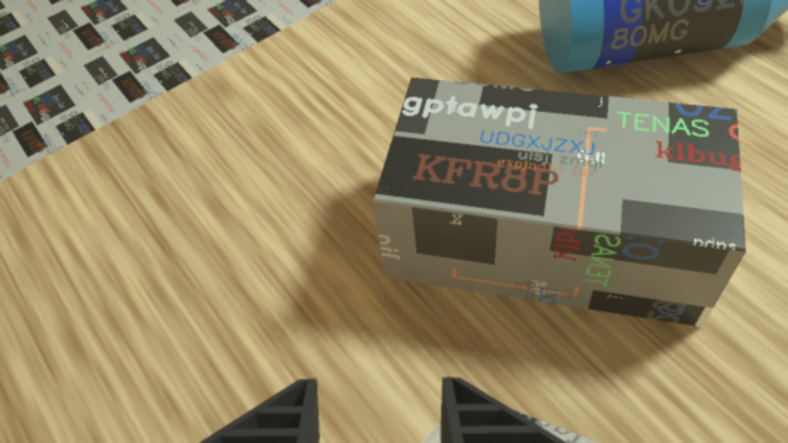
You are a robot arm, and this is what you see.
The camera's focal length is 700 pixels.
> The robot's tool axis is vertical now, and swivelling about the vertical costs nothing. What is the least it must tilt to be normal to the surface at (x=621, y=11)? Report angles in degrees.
58
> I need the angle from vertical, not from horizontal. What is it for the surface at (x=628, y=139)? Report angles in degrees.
90
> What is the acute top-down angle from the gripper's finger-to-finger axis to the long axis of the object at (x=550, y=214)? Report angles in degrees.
14
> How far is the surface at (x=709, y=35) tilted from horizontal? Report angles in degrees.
84
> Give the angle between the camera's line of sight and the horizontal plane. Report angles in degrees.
54
